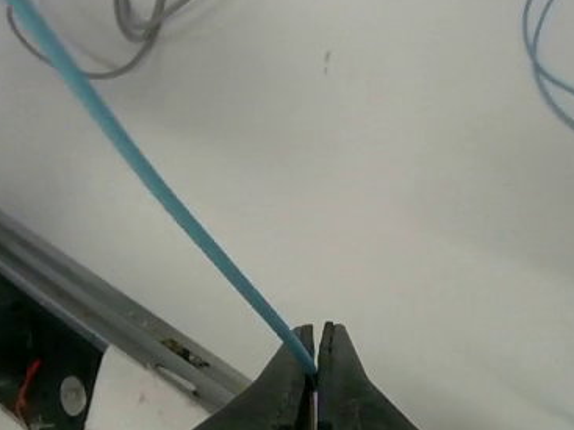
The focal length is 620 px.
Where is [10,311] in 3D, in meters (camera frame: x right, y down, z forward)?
(-0.216, 0.077, 0.498)

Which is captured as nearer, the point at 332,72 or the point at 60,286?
the point at 332,72

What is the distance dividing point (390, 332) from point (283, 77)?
159mm

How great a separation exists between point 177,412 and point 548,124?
28.1 centimetres

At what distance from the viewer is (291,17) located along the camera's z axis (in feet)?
1.196

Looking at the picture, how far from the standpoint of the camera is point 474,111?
11.35 inches

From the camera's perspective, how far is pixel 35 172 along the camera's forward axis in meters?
0.526

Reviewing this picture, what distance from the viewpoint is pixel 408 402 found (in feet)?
0.973

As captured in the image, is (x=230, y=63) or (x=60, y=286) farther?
(x=60, y=286)

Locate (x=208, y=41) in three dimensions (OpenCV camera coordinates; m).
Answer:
(-0.049, -0.109, 0.406)

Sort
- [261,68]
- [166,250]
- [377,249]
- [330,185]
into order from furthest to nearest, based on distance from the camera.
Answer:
[166,250] → [261,68] → [330,185] → [377,249]

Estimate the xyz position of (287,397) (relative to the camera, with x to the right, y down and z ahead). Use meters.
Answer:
(0.000, 0.029, 0.096)

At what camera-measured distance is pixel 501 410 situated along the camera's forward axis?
267mm

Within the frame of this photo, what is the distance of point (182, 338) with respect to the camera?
15.84 inches

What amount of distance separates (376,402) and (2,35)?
1.888 feet

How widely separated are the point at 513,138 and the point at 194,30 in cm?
23.0

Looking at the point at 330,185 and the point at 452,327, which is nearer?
the point at 452,327

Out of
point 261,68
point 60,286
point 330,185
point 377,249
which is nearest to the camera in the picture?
point 377,249

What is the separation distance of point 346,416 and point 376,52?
0.267m

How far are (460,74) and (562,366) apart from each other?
14.3 centimetres

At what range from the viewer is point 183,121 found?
1.363 feet

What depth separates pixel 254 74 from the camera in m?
0.379

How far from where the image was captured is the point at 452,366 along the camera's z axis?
0.932ft
